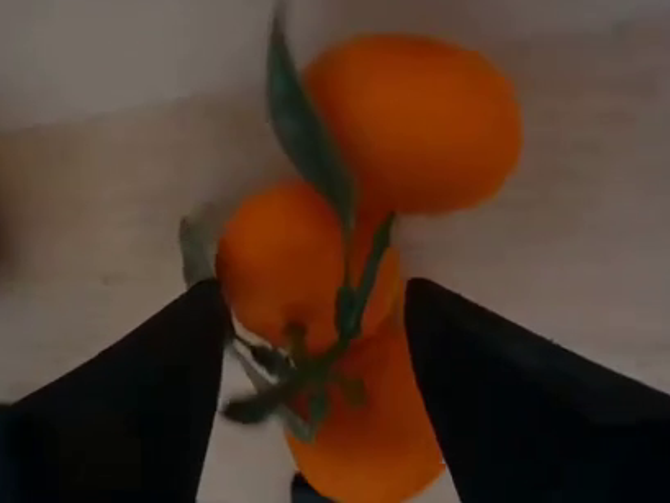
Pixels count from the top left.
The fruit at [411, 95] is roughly 0.031 m across.
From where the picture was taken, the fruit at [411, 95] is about 0.089 m away.
